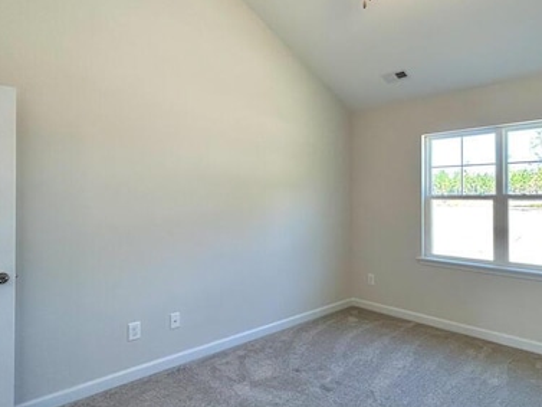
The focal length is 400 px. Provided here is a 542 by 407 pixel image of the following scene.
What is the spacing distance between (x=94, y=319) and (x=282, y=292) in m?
1.66

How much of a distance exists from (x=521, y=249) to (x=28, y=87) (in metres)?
3.84

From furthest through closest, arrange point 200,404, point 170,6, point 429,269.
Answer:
point 429,269 > point 170,6 > point 200,404

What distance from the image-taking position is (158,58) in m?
3.18

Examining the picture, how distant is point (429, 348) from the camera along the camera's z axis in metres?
3.29

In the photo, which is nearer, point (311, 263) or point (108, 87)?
point (108, 87)

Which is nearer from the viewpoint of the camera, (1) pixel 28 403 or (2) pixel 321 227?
(1) pixel 28 403

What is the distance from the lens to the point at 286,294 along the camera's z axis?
4019 millimetres

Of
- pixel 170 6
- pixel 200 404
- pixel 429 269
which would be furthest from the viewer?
pixel 429 269

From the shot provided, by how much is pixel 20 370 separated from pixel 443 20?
12.2 feet

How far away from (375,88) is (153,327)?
9.85ft

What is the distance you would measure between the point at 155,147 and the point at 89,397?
5.73 feet

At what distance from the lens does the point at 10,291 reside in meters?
2.50

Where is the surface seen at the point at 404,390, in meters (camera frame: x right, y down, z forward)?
(0.93, 1.27, 2.65)

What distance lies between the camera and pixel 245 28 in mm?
3626

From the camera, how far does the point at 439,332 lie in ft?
12.0

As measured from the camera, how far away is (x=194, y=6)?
130 inches

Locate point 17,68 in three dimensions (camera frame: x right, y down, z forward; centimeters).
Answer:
(-147, -81, 266)

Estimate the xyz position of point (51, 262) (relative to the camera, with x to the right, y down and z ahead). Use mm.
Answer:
(-1336, 363, 2782)

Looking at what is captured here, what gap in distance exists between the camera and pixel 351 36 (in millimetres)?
3471

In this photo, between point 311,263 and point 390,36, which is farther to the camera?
point 311,263

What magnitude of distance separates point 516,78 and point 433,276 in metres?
2.01

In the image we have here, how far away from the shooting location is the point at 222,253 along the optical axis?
3.56 metres
